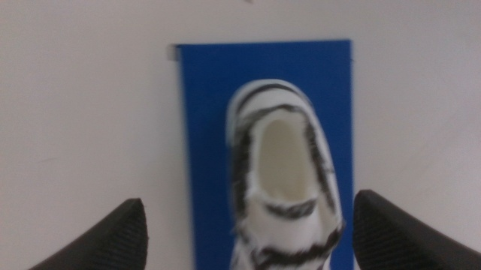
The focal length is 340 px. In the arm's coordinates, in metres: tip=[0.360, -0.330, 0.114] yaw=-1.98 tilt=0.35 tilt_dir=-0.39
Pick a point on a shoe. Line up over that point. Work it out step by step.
Shoe: pixel (289, 223)
Spot straight below the gripper: (250, 208)
Error right in the image ≈ 0.016 m
Error up in the image ≈ -0.006 m
Image right, in the arm's axes = (cos(yaw), sin(yaw)) = (cos(-1.98), sin(-1.98)) = (-0.398, -0.917)
Image up, in the arm's axes = (-sin(yaw), cos(yaw)) = (0.917, -0.398)
Move = error right × image right + error up × image up = 0.016 × (-0.398, -0.917) + (-0.006) × (0.917, -0.398) = (-0.012, -0.012) m
New position = tip + move = (0.360, -0.330) + (-0.012, -0.012) = (0.348, -0.342) m
Distance to move = √((-0.012)² + (-0.012)²) = 0.017 m
Lined up already (within 0.02 m)? 0.017 < 0.02, so yes
